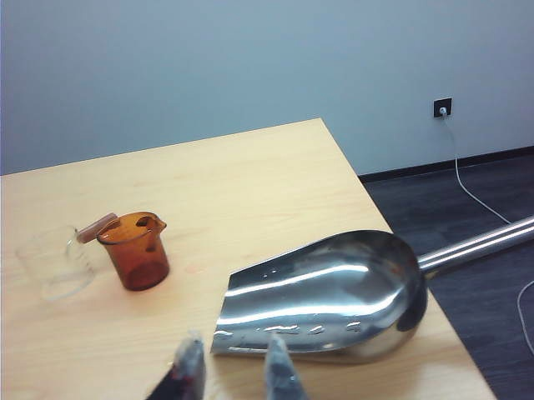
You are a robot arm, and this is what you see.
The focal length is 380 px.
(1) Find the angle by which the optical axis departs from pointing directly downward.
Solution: 62 degrees.
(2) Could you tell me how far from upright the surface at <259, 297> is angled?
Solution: 75 degrees.
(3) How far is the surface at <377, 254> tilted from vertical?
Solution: 39 degrees.
